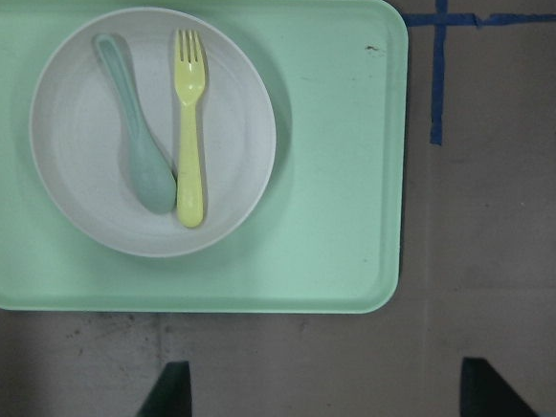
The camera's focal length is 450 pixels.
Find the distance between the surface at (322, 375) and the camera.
Approximately 16.4 inches.

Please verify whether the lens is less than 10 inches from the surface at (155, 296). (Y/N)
N

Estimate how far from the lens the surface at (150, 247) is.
Somewhere near 15.3 inches.

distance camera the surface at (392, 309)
About 16.1 inches from the camera.

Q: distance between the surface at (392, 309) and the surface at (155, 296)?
roughly 8.6 inches

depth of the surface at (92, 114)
15.1 inches, roughly.

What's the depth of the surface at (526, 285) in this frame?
15.9 inches from the camera.

